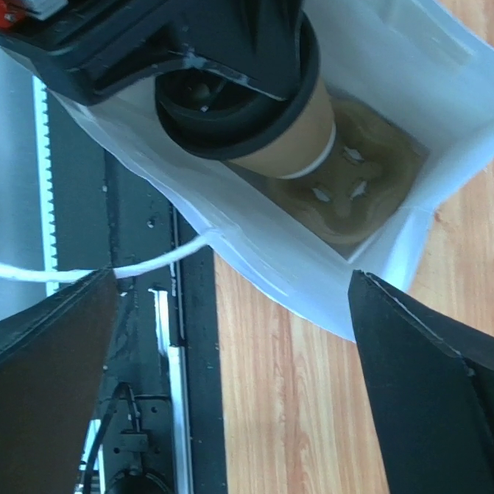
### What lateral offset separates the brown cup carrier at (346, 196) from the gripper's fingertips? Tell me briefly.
Close to 3.5 in to the right.

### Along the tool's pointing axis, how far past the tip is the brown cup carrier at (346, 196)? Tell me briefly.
6.9 in in the pointing direction.

